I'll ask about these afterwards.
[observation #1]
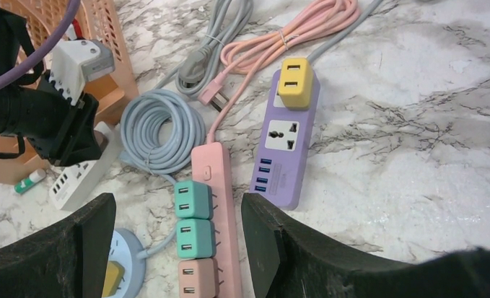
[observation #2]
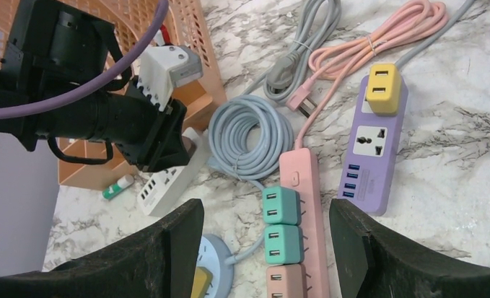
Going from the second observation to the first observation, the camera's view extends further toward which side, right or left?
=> Right.
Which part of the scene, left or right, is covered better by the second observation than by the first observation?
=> Left.
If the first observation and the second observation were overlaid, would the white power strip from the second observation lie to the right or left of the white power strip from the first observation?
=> Right.
